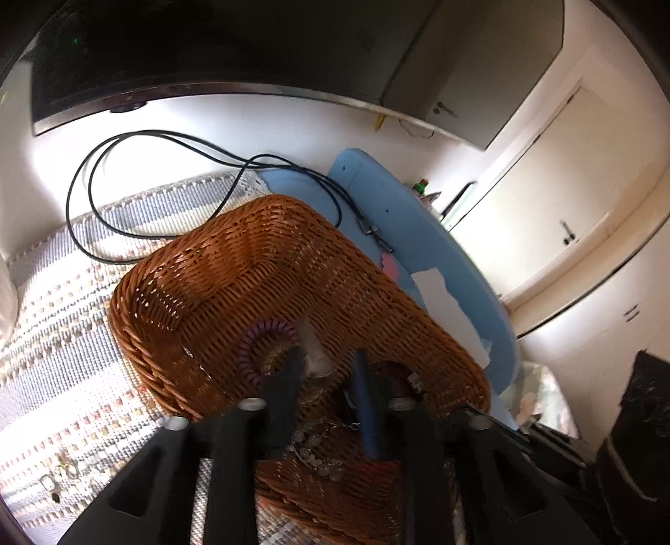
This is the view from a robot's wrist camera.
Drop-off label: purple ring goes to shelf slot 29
Prompt: What's the 3D distance the wicker basket located at <201, 268> to pixel <509, 367>? Roughly is fine. Reply in plain English.
Response: It's about 41 cm.

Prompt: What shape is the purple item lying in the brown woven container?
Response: A ring

Prompt: What's the distance from my viewpoint to pixel <499, 313>? Roughly is fine. Reply in plain English.
Response: 30 cm or so.

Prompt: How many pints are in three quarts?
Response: Six pints

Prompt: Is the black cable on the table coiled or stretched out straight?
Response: The black cable is loosely coiled.

Prompt: How far do you reckon pixel <301, 333> is from pixel <145, 107>? Roughly is fine. Reply in plain English.
Response: ~27 cm

Prompt: Is it the case that pixel <145, 107> is closer to the camera than pixel <509, 367>? (Y/N)
Response: Y

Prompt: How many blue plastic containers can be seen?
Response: There is one blue plastic container.

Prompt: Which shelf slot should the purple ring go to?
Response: The purple ring should go to shelf slot 29.

